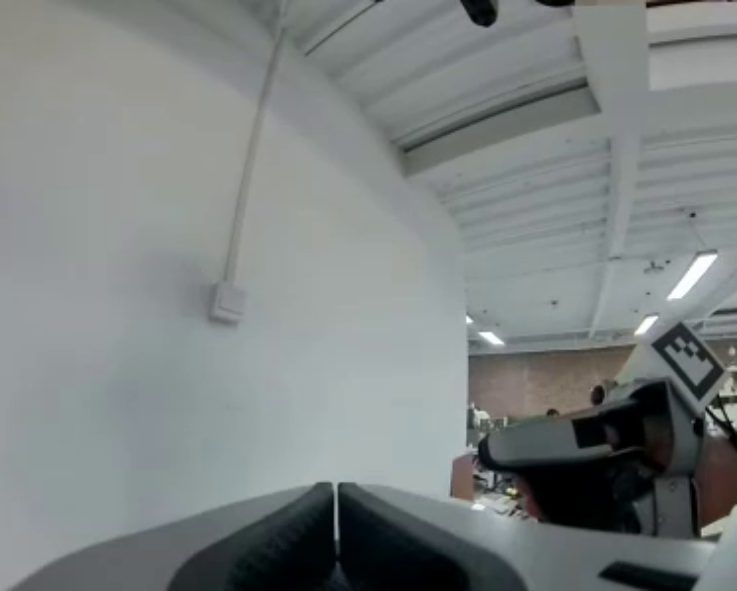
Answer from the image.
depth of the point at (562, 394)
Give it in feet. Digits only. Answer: 16.9
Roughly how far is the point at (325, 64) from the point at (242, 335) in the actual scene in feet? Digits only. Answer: 4.4
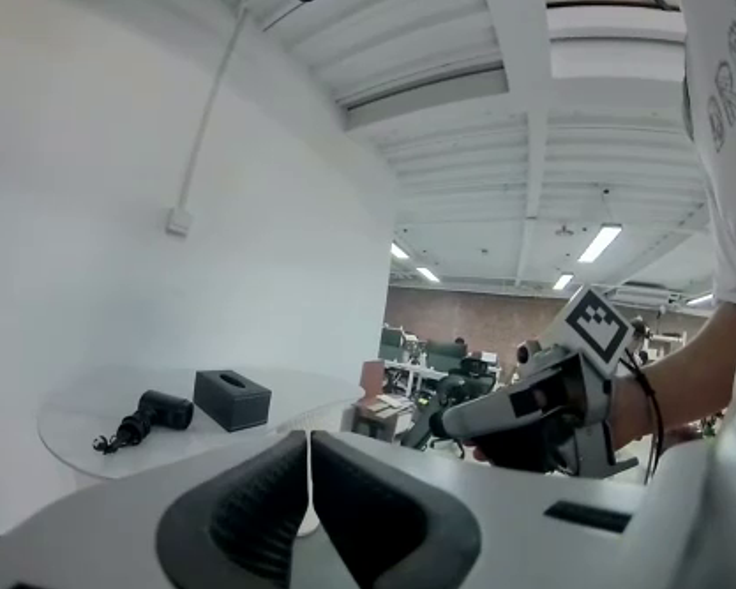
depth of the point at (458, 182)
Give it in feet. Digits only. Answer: 8.9
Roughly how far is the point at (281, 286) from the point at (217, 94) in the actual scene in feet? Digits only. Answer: 3.2
